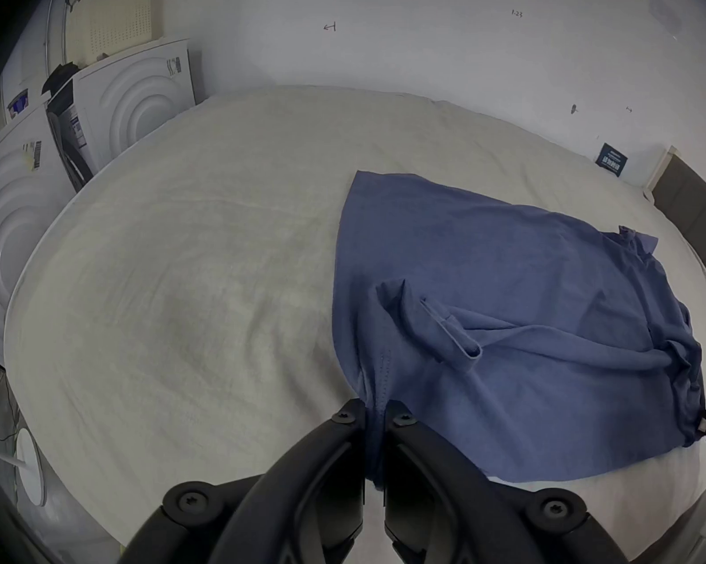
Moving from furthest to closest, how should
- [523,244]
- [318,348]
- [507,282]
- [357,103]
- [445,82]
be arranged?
[445,82] → [357,103] → [523,244] → [507,282] → [318,348]

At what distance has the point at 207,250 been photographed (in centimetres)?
22.7

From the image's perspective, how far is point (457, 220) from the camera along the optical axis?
259 millimetres

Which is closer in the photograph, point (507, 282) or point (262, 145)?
point (507, 282)

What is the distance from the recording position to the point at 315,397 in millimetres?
153

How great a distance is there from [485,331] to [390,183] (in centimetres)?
20.8

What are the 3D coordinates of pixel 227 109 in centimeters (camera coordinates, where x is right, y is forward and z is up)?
(-36.6, 55.4, 48.3)

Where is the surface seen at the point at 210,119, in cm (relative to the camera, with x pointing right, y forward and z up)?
(-37.7, 50.2, 41.6)

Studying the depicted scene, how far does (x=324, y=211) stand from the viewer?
0.261 m

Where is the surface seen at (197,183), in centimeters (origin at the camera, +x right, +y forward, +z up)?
(-22.4, 30.3, 14.1)

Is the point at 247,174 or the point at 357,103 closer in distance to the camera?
the point at 247,174

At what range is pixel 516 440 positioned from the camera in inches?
4.95

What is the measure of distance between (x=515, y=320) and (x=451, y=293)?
0.063 m

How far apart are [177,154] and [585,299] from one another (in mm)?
678

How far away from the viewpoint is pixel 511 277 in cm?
21.5

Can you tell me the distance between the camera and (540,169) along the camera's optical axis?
0.411 m

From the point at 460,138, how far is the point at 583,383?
493 millimetres

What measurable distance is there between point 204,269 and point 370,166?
9.61 inches

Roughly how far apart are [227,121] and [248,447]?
63.4cm

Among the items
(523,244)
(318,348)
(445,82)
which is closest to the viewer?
(318,348)

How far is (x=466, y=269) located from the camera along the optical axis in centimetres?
22.0

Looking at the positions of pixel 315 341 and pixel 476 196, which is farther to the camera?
pixel 476 196

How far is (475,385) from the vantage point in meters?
0.140
